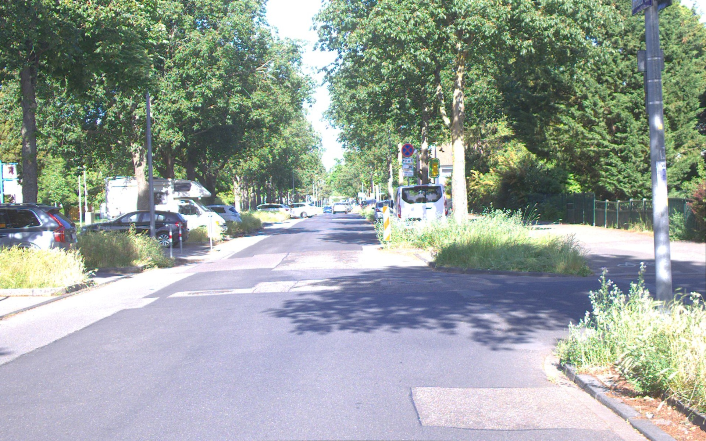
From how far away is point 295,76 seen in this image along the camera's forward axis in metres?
54.2

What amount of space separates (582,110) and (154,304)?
25.4 m

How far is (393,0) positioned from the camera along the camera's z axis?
3382 cm

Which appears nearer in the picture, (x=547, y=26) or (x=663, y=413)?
(x=663, y=413)

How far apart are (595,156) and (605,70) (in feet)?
20.4

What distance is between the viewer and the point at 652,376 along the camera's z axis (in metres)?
9.07

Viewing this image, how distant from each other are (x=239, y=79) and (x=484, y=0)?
1763 cm

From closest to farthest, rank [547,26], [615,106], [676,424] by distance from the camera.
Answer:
1. [676,424]
2. [547,26]
3. [615,106]

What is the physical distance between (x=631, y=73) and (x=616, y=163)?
361 cm

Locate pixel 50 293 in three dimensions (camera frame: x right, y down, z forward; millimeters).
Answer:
(-5519, 1413, 23170)

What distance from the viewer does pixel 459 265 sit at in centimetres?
2643

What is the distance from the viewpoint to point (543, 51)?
32.6 meters

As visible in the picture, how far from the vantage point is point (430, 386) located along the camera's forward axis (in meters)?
10.4

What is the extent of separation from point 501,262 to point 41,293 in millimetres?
8960

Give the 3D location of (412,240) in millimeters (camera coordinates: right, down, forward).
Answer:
(1819, 705, 37277)

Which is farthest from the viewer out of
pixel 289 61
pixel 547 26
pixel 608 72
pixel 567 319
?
pixel 289 61

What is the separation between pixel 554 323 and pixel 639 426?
21.8 feet

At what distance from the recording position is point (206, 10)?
49.7 meters

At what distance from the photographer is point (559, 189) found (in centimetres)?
6294

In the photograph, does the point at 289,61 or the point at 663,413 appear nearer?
the point at 663,413

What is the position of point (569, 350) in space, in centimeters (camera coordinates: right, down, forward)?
(213, 129, 1225)

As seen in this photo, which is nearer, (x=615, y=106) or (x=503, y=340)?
(x=503, y=340)

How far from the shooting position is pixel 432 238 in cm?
3589
